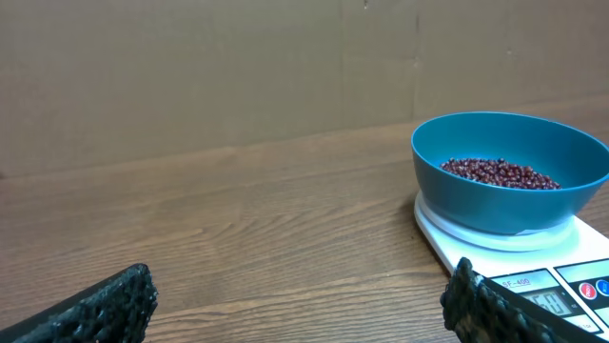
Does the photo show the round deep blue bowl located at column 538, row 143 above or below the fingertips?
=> Above.
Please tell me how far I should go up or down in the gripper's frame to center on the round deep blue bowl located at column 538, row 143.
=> Down: 4.9 cm.
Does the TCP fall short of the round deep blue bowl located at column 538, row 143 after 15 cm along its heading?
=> Yep.
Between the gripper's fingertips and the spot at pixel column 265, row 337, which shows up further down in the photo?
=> The spot at pixel column 265, row 337.
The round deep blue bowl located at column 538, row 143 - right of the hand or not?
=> Yep.
